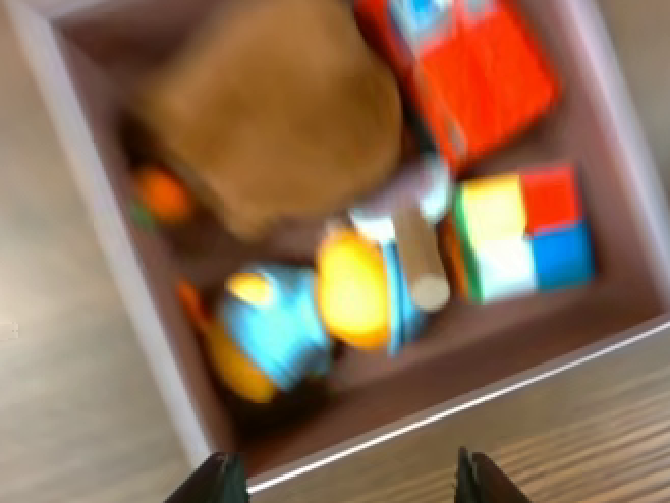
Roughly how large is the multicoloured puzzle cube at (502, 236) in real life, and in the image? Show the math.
True span: about 5.5 cm
Endpoints: (446, 247), (586, 221)
Span in the image = sqrt((586 - 446)^2 + (247 - 221)^2) = 142 px
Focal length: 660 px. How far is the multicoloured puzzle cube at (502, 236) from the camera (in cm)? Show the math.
Depth = focal length * true span / span in the image = 660 * 5.5 / 142 = 25.6 cm
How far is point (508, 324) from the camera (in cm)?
29.8
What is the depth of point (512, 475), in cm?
31.4
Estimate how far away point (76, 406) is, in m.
0.305
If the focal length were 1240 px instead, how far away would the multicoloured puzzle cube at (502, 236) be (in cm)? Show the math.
Depth = focal length * true span / span in the image = 1240 * 5.5 / 142 = 48.0 cm
